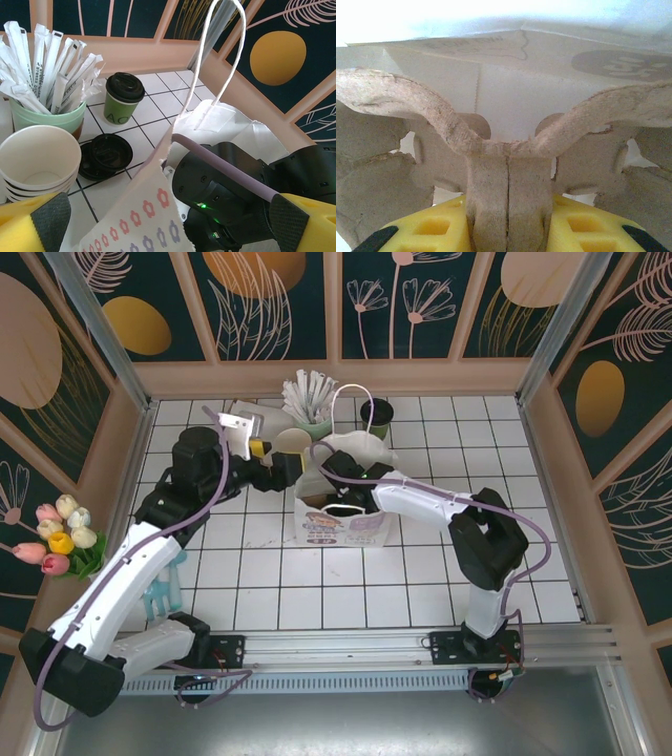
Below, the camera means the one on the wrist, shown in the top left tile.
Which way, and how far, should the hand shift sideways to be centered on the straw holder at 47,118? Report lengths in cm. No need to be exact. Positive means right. -17
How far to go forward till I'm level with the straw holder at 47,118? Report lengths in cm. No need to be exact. 19
